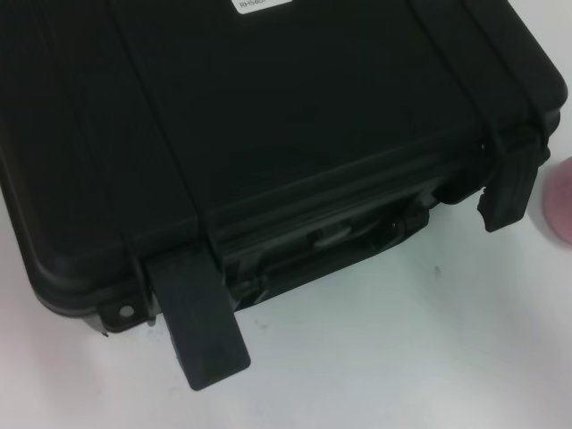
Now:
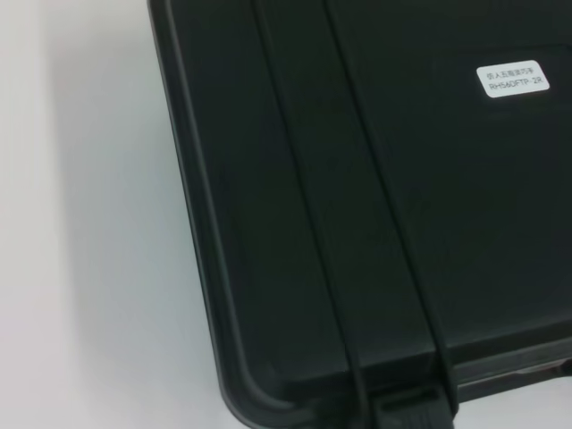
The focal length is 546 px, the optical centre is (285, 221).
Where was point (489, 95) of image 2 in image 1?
[240, 12]
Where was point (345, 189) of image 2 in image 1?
[115, 104]
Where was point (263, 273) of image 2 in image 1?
[44, 183]
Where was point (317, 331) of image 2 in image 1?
[95, 219]
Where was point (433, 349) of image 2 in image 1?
[195, 217]
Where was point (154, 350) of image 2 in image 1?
[21, 300]
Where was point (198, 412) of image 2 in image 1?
[69, 344]
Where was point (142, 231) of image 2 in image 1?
out of view
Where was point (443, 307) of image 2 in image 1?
[203, 184]
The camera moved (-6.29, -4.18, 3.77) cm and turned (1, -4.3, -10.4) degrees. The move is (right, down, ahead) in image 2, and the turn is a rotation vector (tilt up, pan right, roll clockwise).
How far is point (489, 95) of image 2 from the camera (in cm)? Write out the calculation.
Match in image 1: (240, 12)
Lens distortion: small
With the camera's turn undone = (240, 12) rotated by (-1, 4.3, 10.4) degrees = (318, 22)
Parallax in x = 318 - 489 = -171 px
Pixels from centre = 318 - 285 = 33 px
Depth = (focal length * move right - pixels from centre * move ahead) / parallax = (546 * (-6.29) - 33 * 3.77) / (-171) = (-3434.34 - 124.41) / (-171) = -3558.75 / (-171) = 20.8 cm
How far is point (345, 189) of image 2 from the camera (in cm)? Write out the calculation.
Match in image 1: (115, 104)
Lens distortion: small
With the camera's turn undone = (115, 104) rotated by (-1, 4.3, 10.4) degrees = (182, 92)
Parallax in x = 182 - 345 = -163 px
Pixels from centre = 182 - 285 = -103 px
Depth = (focal length * move right - pixels from centre * move ahead) / parallax = (546 * (-6.29) - (-103) * 3.77) / (-163) = (-3434.34 - (-388.31)) / (-163) = -3046.03 / (-163) = 18.7 cm
